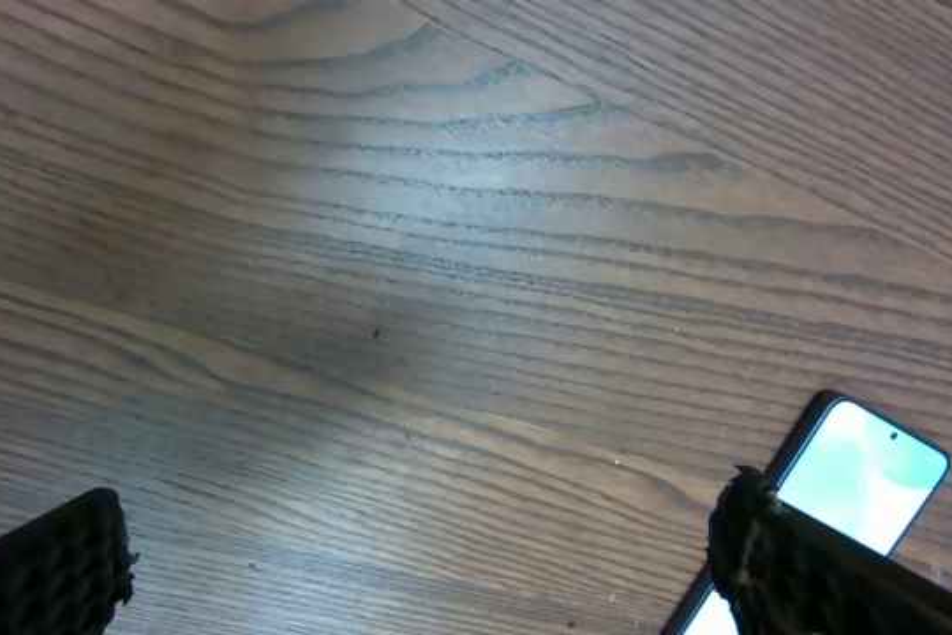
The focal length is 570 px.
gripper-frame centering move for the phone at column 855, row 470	right by 19 centimeters, then down by 9 centimeters
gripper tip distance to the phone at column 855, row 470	25 centimeters
